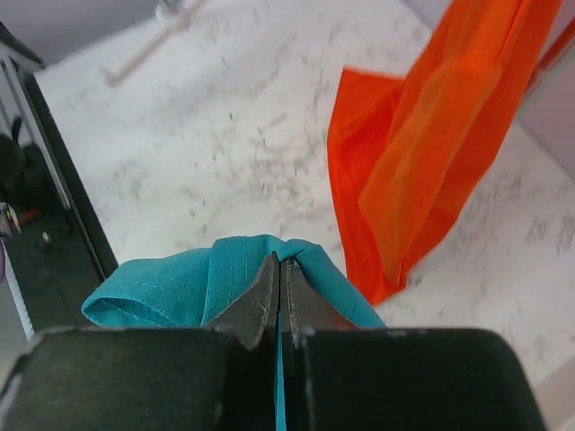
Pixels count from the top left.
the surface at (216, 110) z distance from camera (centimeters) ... 63.7
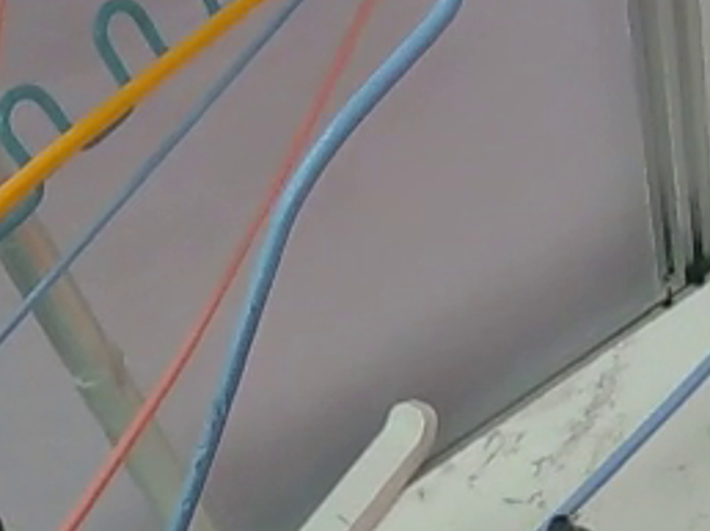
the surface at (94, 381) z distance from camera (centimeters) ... 44.7
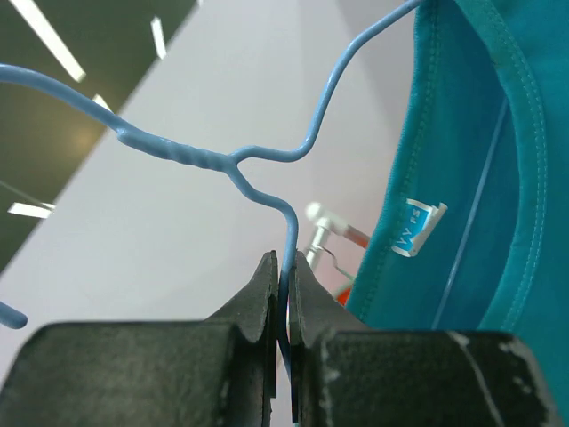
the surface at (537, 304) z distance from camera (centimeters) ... 15.3
